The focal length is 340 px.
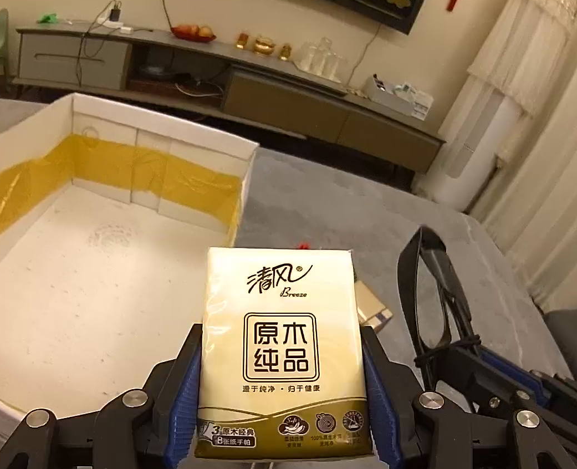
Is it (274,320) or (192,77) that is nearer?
(274,320)

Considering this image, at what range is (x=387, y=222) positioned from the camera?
1.881ft

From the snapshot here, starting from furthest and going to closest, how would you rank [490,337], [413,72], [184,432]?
[413,72] → [490,337] → [184,432]

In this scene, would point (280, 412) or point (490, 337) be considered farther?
point (490, 337)

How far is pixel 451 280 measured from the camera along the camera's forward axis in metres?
0.168

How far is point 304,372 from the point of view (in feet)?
0.318

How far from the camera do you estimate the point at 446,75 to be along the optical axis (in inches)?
69.96

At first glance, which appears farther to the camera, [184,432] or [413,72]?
[413,72]

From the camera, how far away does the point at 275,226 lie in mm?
446

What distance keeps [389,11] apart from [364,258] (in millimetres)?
1586

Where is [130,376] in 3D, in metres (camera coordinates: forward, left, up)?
(0.225, 0.120, -0.108)

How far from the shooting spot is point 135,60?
1344 millimetres

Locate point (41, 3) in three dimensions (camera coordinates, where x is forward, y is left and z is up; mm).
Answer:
(1160, 1315, 1272)

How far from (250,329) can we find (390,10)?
1.862m

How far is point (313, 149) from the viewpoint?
5.724 feet

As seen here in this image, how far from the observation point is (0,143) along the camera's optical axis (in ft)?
0.665

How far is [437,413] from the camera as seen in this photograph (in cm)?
7.1

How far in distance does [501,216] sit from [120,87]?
213.9 centimetres

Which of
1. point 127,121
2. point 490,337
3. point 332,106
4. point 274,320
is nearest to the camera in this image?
point 274,320

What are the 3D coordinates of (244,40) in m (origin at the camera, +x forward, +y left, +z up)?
(1.556, 0.222, 1.000)

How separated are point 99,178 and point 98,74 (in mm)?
1277

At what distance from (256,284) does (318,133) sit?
1564 mm

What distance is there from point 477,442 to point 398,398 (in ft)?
0.084
